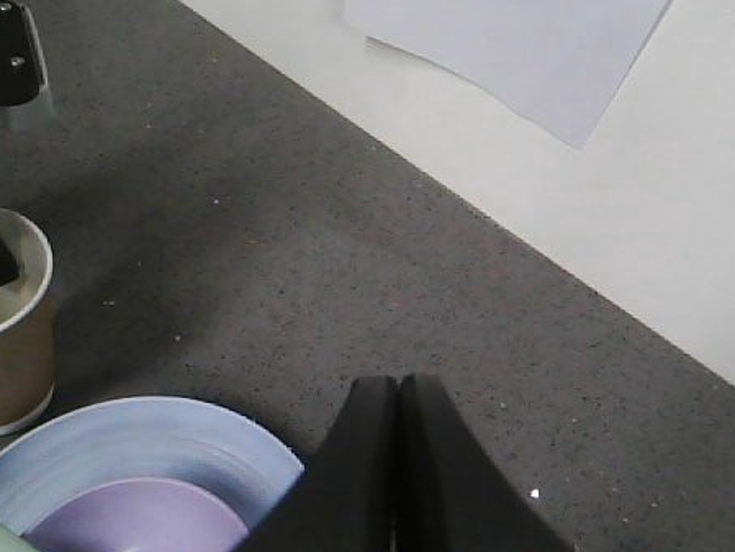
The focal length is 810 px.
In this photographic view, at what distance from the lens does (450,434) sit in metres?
0.10

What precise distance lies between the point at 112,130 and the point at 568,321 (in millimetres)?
404

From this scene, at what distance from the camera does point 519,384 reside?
0.59 m

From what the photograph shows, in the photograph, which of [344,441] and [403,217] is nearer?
[344,441]

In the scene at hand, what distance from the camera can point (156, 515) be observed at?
461 mm

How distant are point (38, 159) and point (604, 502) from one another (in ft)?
1.61

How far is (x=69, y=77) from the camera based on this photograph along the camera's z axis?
0.71 m

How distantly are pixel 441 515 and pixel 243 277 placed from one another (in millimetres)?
540

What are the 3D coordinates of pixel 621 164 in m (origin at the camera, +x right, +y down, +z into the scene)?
(0.181, -0.079, 0.569)

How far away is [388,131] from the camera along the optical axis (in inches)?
27.87

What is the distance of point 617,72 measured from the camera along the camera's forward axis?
52.5 cm

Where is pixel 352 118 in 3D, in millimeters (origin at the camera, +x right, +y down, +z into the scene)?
(-12, -142, 728)

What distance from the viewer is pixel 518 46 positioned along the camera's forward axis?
22.02 inches

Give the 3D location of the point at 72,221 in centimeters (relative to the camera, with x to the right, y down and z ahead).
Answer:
(-21.9, -4.1, 61.8)

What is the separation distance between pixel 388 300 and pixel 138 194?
0.21 m

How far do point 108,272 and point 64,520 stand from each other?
204mm

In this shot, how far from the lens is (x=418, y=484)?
0.09 meters

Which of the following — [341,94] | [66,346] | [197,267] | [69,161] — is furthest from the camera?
[341,94]

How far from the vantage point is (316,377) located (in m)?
0.57

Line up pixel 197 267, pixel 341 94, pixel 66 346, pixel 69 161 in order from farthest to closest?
pixel 341 94
pixel 69 161
pixel 197 267
pixel 66 346

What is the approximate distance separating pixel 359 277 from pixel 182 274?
0.13 meters

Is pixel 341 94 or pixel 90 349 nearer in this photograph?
pixel 90 349
